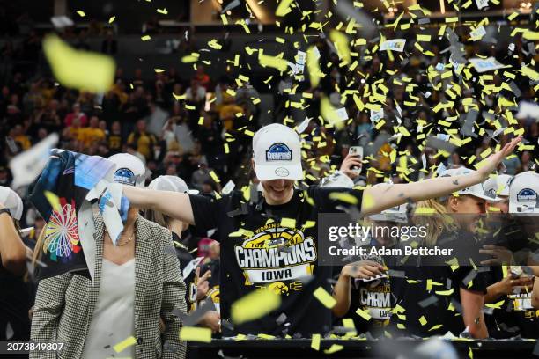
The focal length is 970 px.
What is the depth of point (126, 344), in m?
4.64
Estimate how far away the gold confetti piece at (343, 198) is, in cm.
484.8
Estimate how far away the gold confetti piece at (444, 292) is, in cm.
525.8
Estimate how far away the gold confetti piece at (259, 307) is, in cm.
478.1
